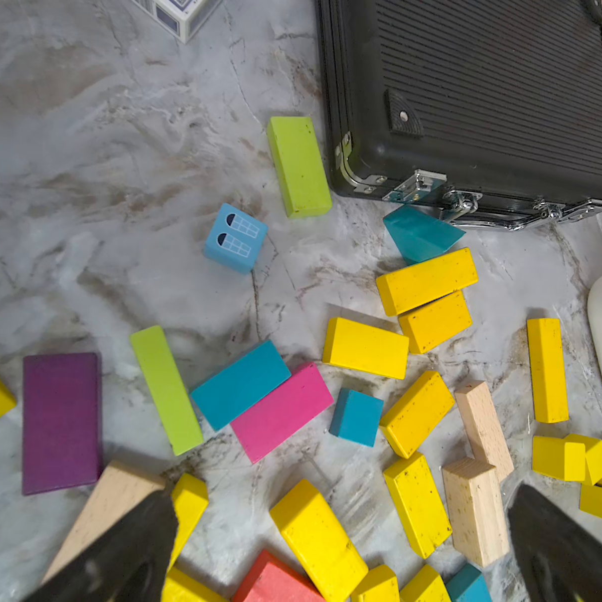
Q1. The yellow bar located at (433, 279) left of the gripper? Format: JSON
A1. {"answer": false}

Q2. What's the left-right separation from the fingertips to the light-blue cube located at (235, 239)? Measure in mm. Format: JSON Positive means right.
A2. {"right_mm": -63}

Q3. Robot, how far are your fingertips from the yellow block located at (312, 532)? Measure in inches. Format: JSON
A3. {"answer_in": 4.6}

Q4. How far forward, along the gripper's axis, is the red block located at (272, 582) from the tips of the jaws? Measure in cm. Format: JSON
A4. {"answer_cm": 4.5}

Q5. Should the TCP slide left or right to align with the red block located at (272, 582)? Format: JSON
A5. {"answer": "left"}

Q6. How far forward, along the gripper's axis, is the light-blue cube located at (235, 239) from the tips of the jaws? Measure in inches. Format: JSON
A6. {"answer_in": 5.2}

